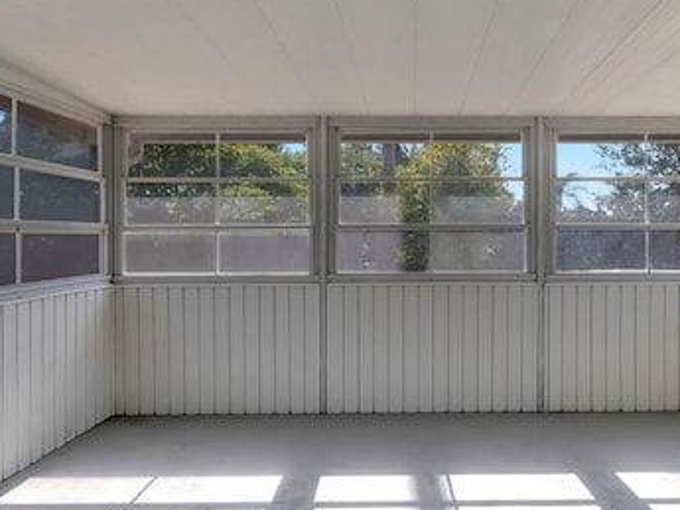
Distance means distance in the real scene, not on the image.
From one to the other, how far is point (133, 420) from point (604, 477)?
3624 mm

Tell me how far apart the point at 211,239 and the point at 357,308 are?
4.59ft

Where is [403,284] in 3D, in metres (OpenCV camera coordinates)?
(0.56, 0.24, 4.78)

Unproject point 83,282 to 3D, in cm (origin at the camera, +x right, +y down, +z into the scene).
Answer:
(-192, 19, 467)

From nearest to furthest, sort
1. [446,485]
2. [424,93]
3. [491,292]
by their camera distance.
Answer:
[446,485]
[424,93]
[491,292]

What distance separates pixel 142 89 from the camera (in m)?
4.16

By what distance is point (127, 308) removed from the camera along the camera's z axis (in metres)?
5.03

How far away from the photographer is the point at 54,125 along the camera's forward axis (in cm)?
435

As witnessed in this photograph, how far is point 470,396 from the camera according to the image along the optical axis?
4750 mm

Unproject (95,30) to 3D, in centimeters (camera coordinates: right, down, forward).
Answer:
(-121, -114, 297)

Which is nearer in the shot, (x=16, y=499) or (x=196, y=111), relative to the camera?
(x=16, y=499)

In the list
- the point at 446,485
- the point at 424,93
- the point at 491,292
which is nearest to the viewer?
the point at 446,485

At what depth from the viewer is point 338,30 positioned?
2772mm

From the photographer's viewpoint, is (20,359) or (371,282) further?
(371,282)

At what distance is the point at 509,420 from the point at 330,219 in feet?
7.32

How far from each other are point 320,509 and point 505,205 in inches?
112

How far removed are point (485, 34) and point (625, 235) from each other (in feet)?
9.01

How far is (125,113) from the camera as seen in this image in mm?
4972

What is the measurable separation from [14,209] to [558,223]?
4041 millimetres

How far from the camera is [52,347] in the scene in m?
4.25

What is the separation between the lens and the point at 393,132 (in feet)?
15.8

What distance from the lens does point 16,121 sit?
3.92m

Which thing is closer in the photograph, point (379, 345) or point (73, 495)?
point (73, 495)
